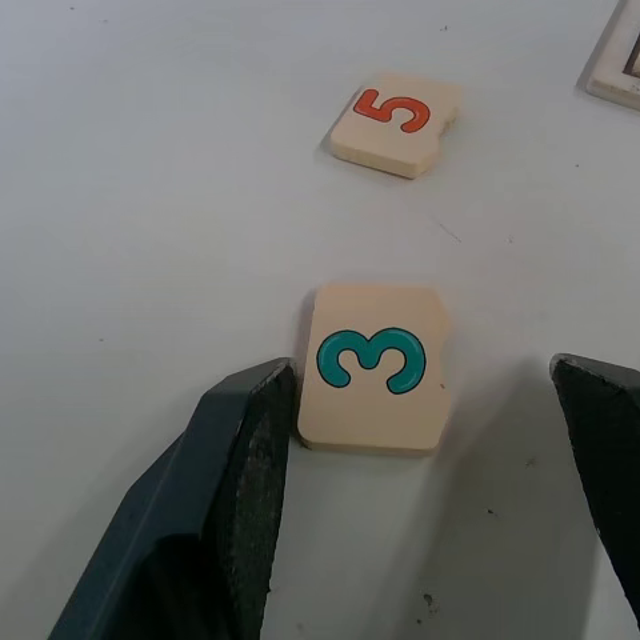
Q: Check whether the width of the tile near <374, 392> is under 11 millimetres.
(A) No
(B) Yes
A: (A) No
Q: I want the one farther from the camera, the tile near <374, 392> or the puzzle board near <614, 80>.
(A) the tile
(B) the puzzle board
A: (B) the puzzle board
